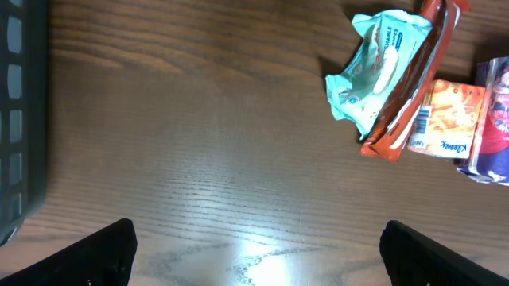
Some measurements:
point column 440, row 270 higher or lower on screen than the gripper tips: lower
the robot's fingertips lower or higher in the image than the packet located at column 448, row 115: lower
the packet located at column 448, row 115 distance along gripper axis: 0.17 m
